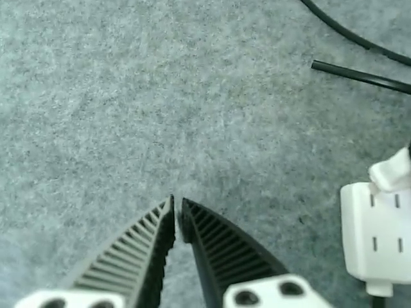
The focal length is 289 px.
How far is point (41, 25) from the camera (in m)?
0.219
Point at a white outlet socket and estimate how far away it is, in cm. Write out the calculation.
Pixel: (379, 240)
Opposite edges: (375, 189), (375, 295)
Apparent span = 295 - 189 = 106 px
Actual span ≈ 5.5 cm
Depth = focal length · actual span / apparent span = 289 · 5.5 / 106 = 15.0 cm
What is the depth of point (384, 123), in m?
0.179
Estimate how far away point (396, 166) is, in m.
0.126
